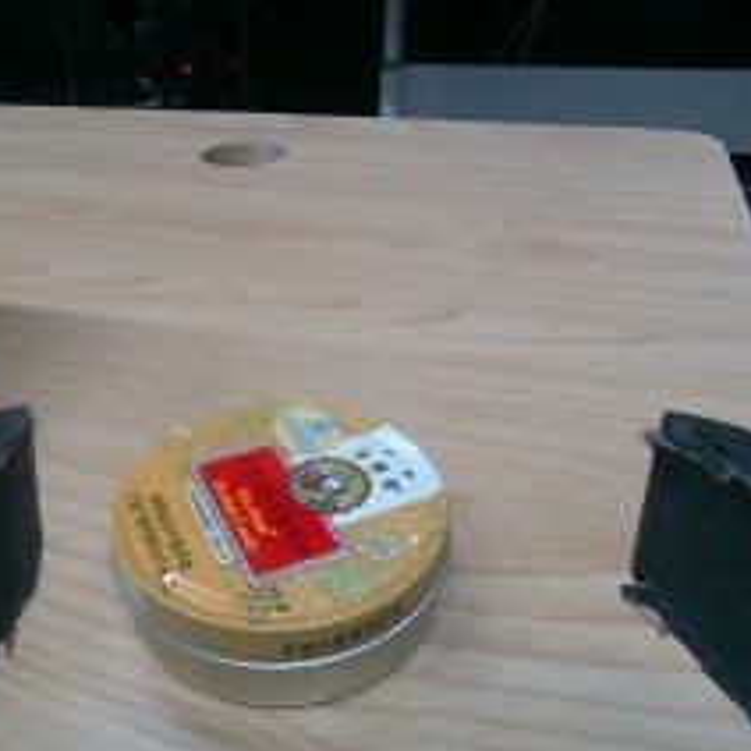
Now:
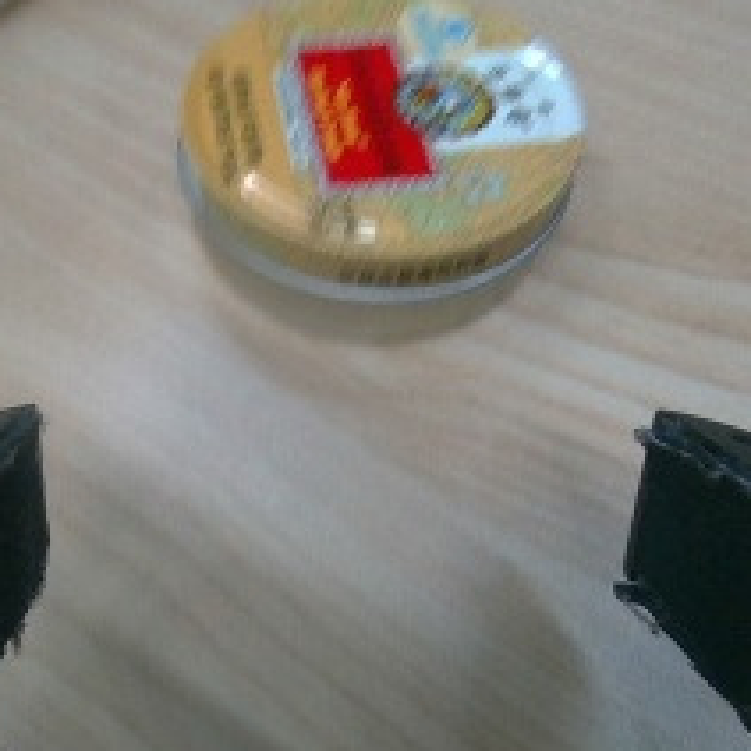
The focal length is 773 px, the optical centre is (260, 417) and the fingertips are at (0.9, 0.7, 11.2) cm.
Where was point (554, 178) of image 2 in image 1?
[435, 527]
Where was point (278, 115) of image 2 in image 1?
[196, 521]
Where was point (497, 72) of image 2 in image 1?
[364, 452]
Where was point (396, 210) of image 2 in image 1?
[316, 583]
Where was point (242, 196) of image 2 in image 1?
[182, 596]
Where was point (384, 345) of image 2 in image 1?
[334, 703]
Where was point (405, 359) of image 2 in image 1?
[357, 713]
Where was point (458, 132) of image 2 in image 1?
[348, 506]
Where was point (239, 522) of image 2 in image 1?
out of view
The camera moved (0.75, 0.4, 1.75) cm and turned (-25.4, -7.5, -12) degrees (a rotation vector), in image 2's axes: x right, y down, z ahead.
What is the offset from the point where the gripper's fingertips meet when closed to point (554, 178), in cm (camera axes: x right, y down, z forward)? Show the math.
Match in image 1: (435, 527)
Lens distortion: small
With the camera's turn undone = (435, 527) rotated by (25.4, 7.5, 12) degrees = (561, 225)
Disparity in y = 225 - 178 = 47 px
Pixels from centre = 225 - 417 = -192 px
Depth = (focal length · move down - pixels from centre · move ahead) / disparity = (773 · 0.4 - (-192) · 1.75) / 47 = (309.2 - (-336)) / 47 = 645.2 / 47 = 13.7 cm
Right of the camera = (x - centre x) · depth / focal length = (554 - 260) · 13.7 / 773 = 5.2 cm
Down from the camera = (y - centre y) · depth / focal length = (178 - 417) · 13.7 / 773 = -4.2 cm
From the fingertips = (right, down, depth) - fingertips = (5.2, -4.2, 13.7) - (0.9, 0.7, 11.2) = (4.3, -4.9, 2.5) cm
Between the fingers? no
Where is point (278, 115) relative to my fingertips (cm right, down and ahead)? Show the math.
Match in image 1: (196, 521)
Lens distortion: small
With the camera's turn undone = (196, 521) rotated by (25.4, 7.5, 12) degrees = (314, 167)
Disparity in y = 167 - 115 = 52 px
Pixels from centre = 167 - 417 = -250 px
Depth = (focal length · move down - pixels from centre · move ahead) / disparity = (773 · 0.4 - (-250) · 1.75) / 52 = (309.2 - (-437.5)) / 52 = 746.7 / 52 = 14.4 cm
Right of the camera = (x - centre x) · depth / focal length = (278 - 260) · 14.4 / 773 = 0.3 cm
Down from the camera = (y - centre y) · depth / focal length = (115 - 417) · 14.4 / 773 = -5.6 cm
From the fingertips = (right, down, depth) - fingertips = (0.3, -5.6, 14.4) - (0.9, 0.7, 11.2) = (-0.6, -6.3, 3.2) cm
Between the fingers? no
